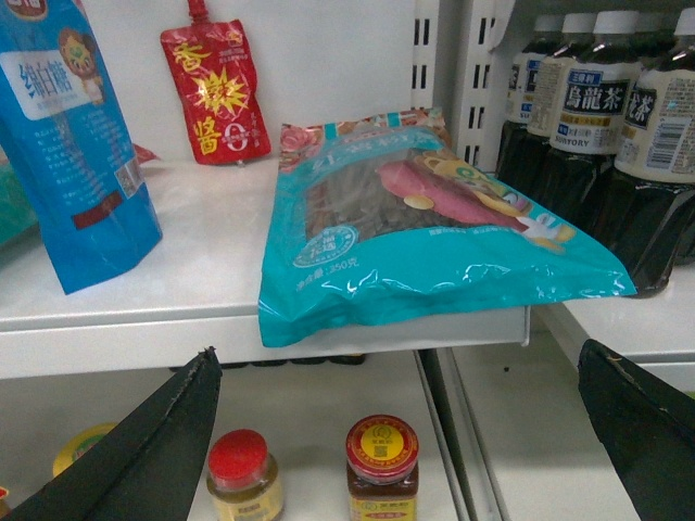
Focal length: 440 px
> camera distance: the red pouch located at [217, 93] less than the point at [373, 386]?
yes
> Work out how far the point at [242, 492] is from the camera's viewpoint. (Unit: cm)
About 40.2 cm.
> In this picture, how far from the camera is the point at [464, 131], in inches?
The depth is 22.5 in.
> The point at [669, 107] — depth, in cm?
That's 29.5 cm.
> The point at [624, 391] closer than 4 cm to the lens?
no
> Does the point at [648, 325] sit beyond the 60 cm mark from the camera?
no
